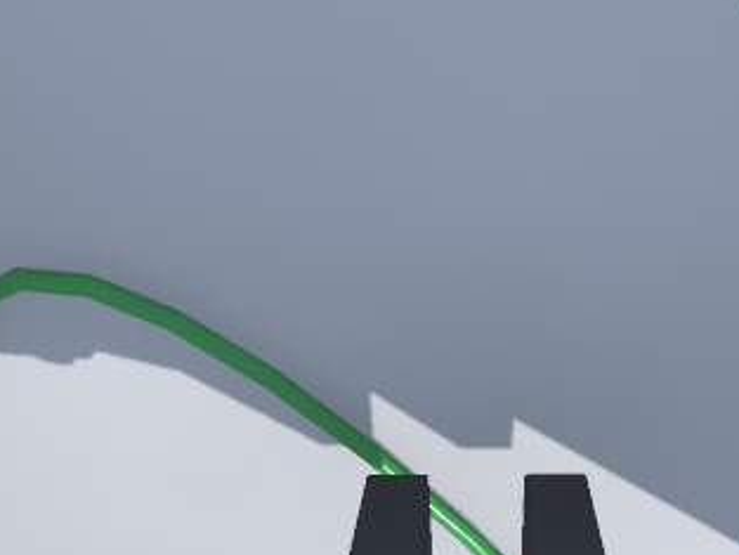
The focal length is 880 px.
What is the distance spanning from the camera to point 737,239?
105 millimetres

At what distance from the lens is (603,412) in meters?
0.124

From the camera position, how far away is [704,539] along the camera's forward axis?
0.138 meters

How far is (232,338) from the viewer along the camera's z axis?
124 mm

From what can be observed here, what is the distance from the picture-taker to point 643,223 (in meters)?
0.105

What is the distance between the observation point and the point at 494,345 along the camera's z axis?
0.119m

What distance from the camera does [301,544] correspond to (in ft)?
0.489

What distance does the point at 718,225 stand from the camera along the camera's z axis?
0.342ft

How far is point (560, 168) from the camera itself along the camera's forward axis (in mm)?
103

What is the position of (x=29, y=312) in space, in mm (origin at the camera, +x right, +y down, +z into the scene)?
(-46, 5, 125)
